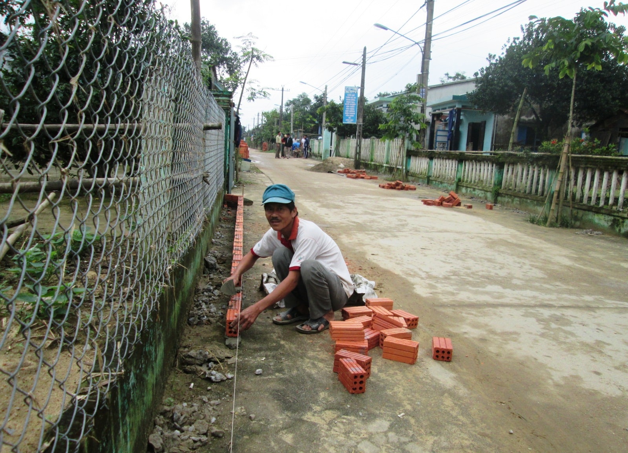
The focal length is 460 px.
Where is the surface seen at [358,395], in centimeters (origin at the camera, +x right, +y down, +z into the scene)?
(28, 106, 289)

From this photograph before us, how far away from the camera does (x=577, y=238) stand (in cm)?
819

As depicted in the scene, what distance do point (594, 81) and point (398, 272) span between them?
58.6ft

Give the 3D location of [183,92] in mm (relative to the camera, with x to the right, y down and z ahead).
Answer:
(-1020, -1046, 3621)

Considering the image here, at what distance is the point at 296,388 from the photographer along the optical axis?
2943 mm

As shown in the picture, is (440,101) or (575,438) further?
(440,101)

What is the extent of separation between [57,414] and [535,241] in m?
7.58

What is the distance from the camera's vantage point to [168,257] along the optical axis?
10.4ft

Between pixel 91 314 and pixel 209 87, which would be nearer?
pixel 91 314

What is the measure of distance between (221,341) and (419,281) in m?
2.57

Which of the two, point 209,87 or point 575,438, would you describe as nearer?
point 575,438

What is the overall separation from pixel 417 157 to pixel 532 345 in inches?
614

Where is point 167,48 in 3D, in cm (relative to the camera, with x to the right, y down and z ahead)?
(-90, -110, 286)

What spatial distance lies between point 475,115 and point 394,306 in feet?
74.9

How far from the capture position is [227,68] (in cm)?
3030

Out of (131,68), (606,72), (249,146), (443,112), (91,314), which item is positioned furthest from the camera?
(249,146)

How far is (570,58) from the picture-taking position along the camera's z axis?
838cm

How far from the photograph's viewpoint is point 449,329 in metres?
3.98

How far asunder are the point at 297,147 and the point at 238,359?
39.3m

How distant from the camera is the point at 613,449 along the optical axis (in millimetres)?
2482

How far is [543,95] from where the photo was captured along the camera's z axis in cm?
2050

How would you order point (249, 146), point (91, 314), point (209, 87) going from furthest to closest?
point (249, 146) → point (209, 87) → point (91, 314)

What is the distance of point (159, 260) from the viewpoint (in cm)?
287
